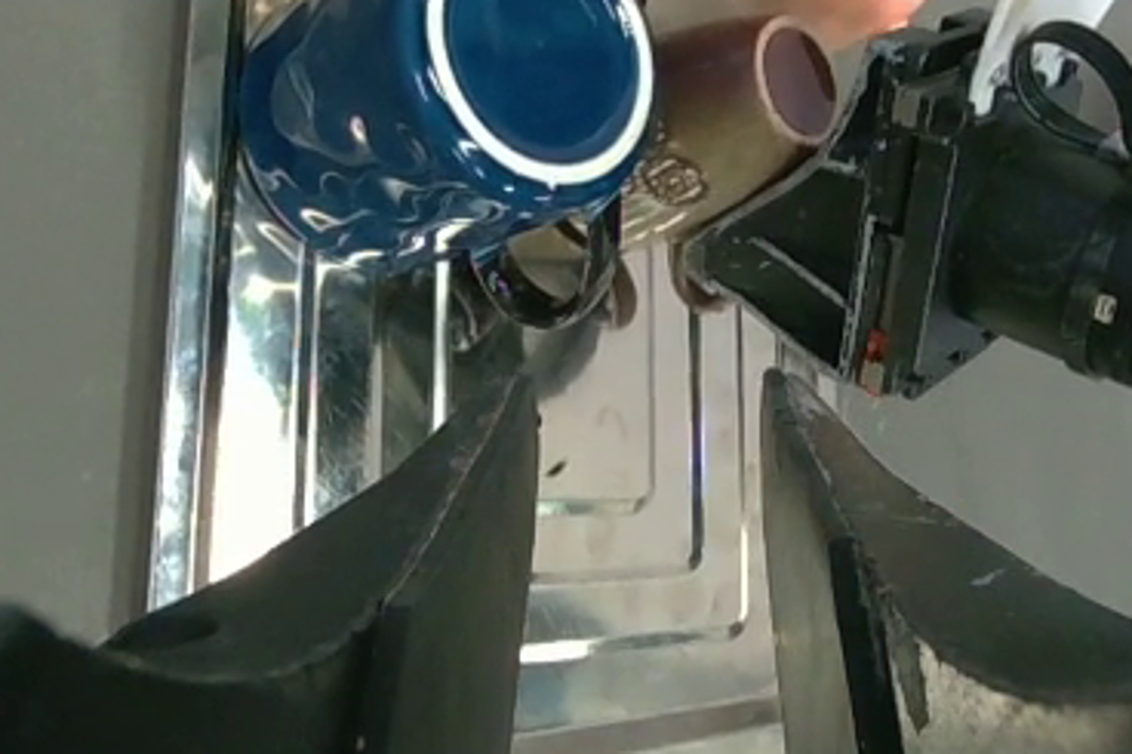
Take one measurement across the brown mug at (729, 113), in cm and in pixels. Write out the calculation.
Actual size: about 5.7 cm
Edge pixels: (729, 20), (729, 210)
Apparent size = 210 - 20 = 190 px
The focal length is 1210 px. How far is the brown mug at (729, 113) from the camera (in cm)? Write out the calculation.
Depth = focal length * actual size / apparent size = 1210 * 5.7 / 190 = 36.3 cm
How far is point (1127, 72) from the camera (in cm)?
29.5
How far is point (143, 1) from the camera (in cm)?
32.2
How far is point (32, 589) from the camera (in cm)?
28.3
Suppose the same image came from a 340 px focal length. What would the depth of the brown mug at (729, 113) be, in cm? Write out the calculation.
Depth = focal length * actual size / apparent size = 340 * 5.7 / 190 = 10.2 cm
